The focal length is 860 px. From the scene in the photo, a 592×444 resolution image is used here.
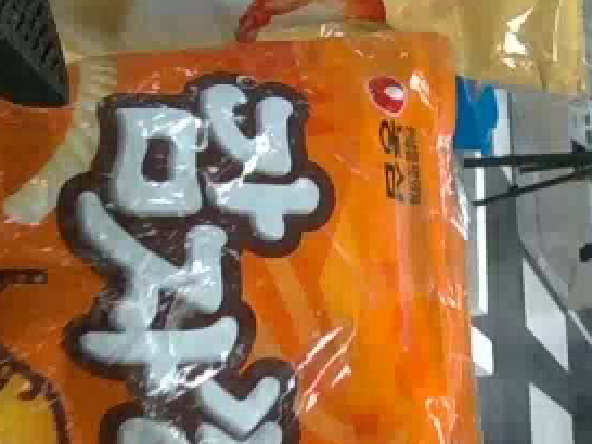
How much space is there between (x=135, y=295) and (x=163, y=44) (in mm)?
119

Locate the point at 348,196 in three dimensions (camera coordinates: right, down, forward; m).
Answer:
(0.014, -0.007, 0.228)

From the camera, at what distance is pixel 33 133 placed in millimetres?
221

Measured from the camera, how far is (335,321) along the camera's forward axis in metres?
0.224

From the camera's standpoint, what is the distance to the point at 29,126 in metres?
0.222

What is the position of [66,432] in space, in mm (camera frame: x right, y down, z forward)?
(-56, 52, 213)

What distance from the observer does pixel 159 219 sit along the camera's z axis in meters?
0.218

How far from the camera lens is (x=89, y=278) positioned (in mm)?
215

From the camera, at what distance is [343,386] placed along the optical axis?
0.737 ft

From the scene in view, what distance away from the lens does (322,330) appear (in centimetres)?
22.3

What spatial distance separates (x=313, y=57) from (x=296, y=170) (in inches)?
1.36

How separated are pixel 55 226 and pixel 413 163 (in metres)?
0.094

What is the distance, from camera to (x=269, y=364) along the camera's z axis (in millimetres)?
219

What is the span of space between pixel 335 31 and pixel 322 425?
0.137 m

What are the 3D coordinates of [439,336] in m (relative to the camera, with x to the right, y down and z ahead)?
(0.040, 0.032, 0.235)

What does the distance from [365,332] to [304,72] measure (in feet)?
0.236

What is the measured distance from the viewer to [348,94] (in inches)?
9.24
